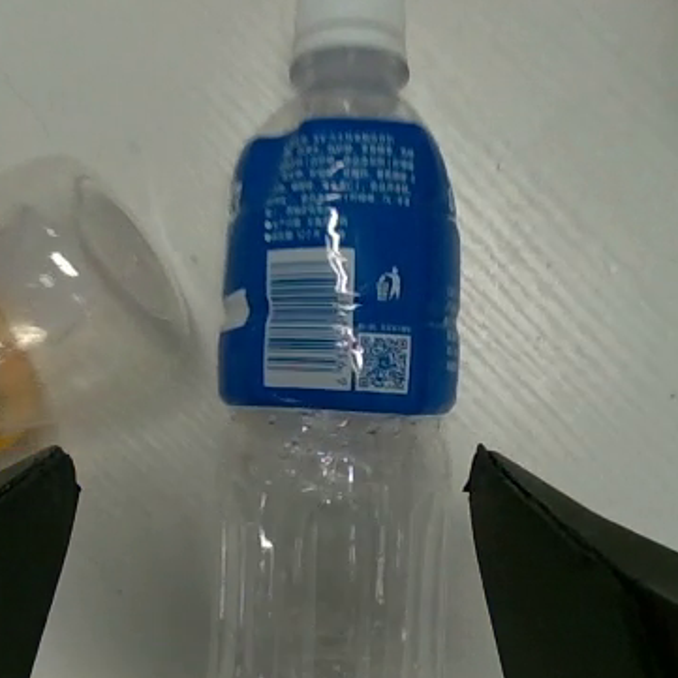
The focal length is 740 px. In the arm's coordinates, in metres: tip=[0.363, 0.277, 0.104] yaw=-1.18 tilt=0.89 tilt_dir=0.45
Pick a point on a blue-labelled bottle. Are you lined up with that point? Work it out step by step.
Blue-labelled bottle: pixel (342, 282)
Where the gripper would land if lowered vertically: (302, 436)
Gap right in the image ~ 0.014 m
Gap up in the image ~ 0.041 m
Image right, in the arm's axes = (cos(yaw), sin(yaw)) = (cos(-1.18), sin(-1.18)) = (0.381, -0.925)
Image up, in the arm's axes = (-sin(yaw), cos(yaw)) = (0.925, 0.381)
Move = gap right * image right + gap up * image up = 0.014 * (0.381, -0.925) + 0.041 * (0.925, 0.381) = (0.043, 0.003) m
Goal = tip + move = (0.363, 0.277) + (0.043, 0.003) = (0.406, 0.280) m
Distance to move = sqrt(0.043**2 + 0.003**2) = 0.043 m
Lined up (within 0.02 m)? 0.043 >= 0.02, so no
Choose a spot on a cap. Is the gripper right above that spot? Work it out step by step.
Cap: pixel (350, 6)
Where the gripper would land if lowered vertically: (302, 436)
Gap right in the image ~ 0.014 m
Gap up in the image ~ 0.126 m
Image right, in the arm's axes = (cos(yaw), sin(yaw)) = (cos(-1.18), sin(-1.18)) = (0.381, -0.925)
Image up, in the arm's axes = (-sin(yaw), cos(yaw)) = (0.925, 0.381)
Move = gap right * image right + gap up * image up = 0.014 * (0.381, -0.925) + 0.126 * (0.925, 0.381) = (0.122, 0.035) m
Goal = tip + move = (0.363, 0.277) + (0.122, 0.035) = (0.485, 0.312) m
Distance to move = sqrt(0.122**2 + 0.035**2) = 0.127 m
Lined up (within 0.02 m)? 0.127 >= 0.02, so no
